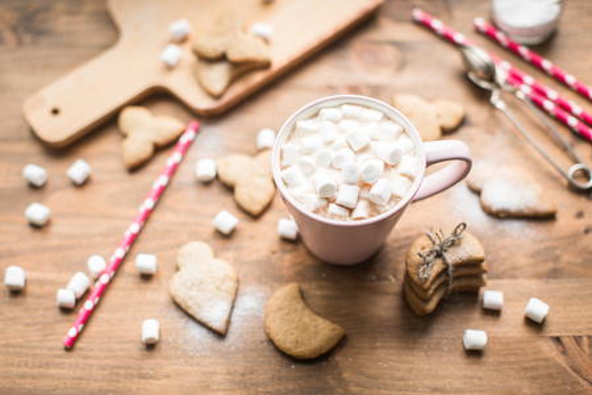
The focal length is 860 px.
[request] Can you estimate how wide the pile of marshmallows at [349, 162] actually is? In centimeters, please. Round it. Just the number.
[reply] 8
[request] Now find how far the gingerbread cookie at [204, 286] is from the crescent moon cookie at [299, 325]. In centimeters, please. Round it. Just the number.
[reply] 7
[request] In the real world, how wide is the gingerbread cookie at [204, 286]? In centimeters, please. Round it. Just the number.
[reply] 4
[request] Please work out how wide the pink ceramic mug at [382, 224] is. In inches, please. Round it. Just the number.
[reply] 4
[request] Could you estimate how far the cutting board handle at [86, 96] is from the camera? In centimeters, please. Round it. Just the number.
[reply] 61
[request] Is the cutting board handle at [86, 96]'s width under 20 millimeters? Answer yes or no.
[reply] No
